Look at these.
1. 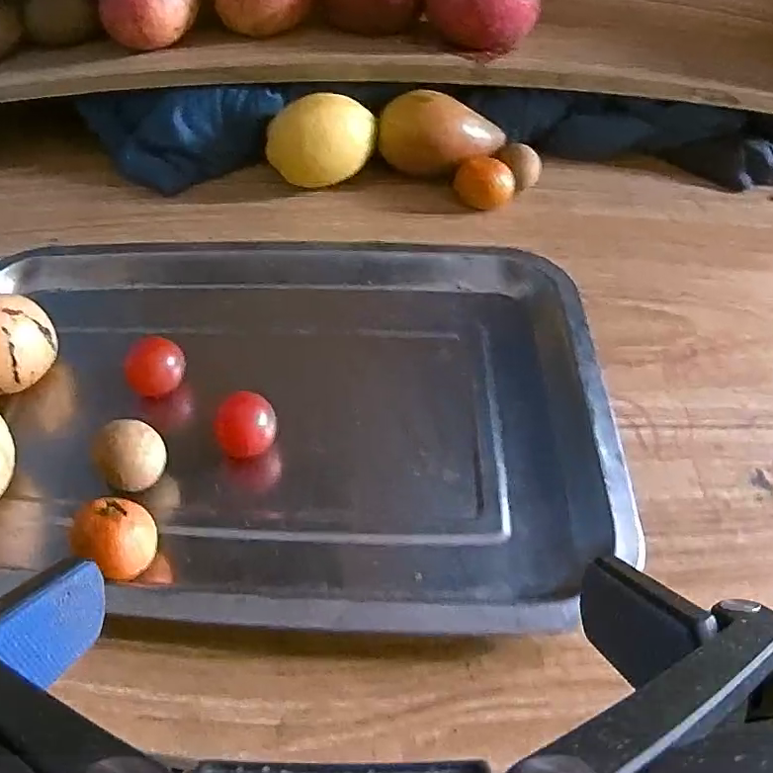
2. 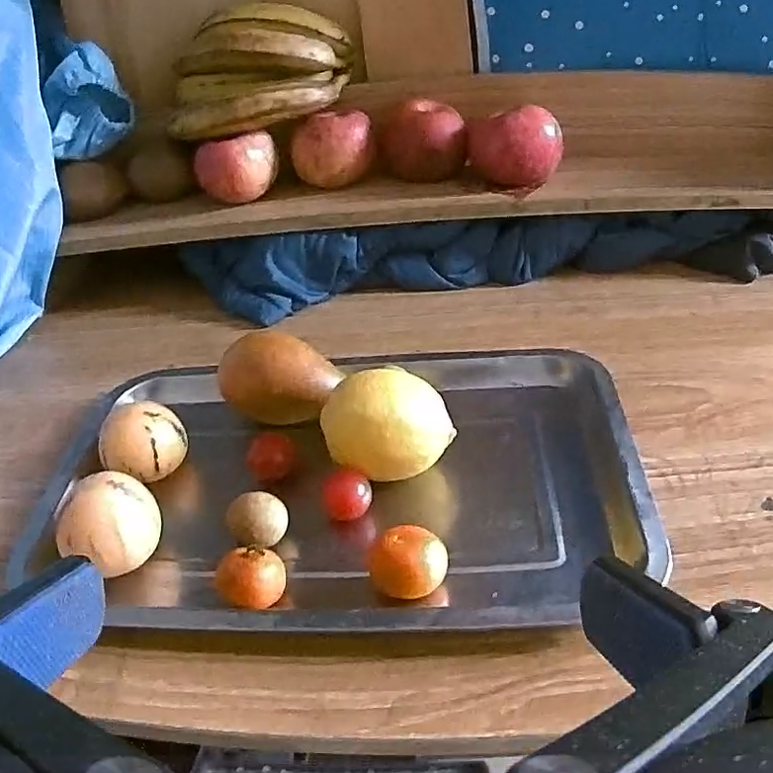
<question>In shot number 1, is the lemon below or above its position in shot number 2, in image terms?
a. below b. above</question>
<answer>b. above</answer>
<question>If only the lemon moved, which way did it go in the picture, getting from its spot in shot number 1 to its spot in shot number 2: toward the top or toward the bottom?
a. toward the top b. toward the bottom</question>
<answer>b. toward the bottom</answer>
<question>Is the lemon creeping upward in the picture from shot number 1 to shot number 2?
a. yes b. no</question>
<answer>b. no</answer>
